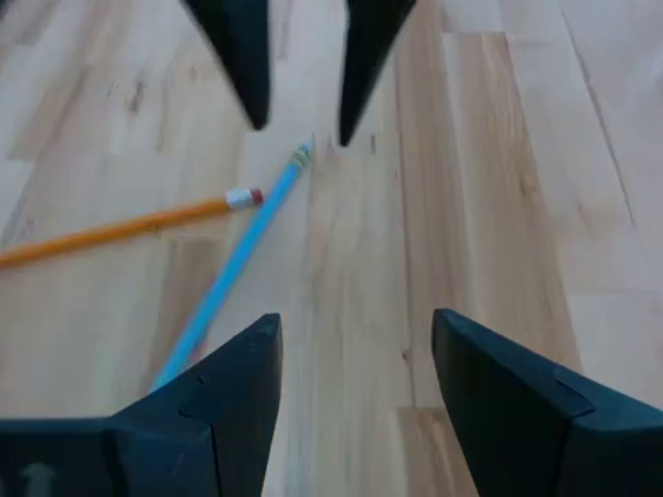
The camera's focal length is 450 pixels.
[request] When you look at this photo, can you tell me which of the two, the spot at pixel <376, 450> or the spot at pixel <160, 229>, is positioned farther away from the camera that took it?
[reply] the spot at pixel <160, 229>
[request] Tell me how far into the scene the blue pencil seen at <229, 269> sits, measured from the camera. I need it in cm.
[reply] 23.2 cm
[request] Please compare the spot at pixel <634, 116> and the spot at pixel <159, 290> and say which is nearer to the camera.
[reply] the spot at pixel <159, 290>
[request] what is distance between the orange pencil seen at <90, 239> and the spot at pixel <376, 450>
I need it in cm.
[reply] 18.6 cm
